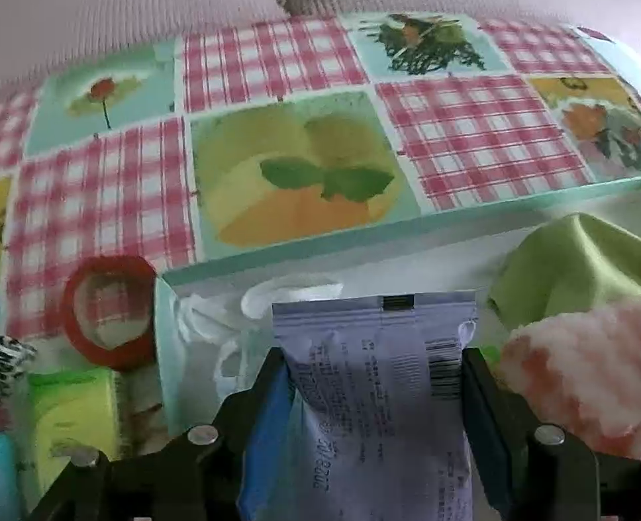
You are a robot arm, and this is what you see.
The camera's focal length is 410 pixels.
- Which object, the spot at pixel <181, 145> or the spot at pixel <391, 261>, has more distance to the camera?
- the spot at pixel <181, 145>
- What's the camera depth reading for the spot at pixel <36, 187> (centimeters)?
- Maybe 20.9 centimetres.
- Kindly provide the distance between the spot at pixel <159, 299> and the spot at pixel <36, 187>. In centimeters, please.
- That's roughly 14.3 centimetres.
- Does the camera see the spot at pixel <159, 299> at a greater distance than the spot at pixel <289, 385>?
- Yes.
- Which one is closer up, the spot at pixel <49, 204> or the spot at pixel <575, 99>?
- Closer: the spot at pixel <49, 204>
- How much is the distance from the spot at pixel <181, 145> to the spot at pixel <49, 204> (centimeters)?
- Estimated: 9.0 centimetres.
